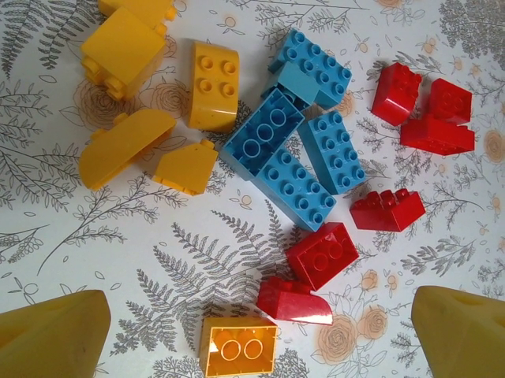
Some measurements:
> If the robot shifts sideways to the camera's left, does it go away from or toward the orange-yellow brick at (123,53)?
toward
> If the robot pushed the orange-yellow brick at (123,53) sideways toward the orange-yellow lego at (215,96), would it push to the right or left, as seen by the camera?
right
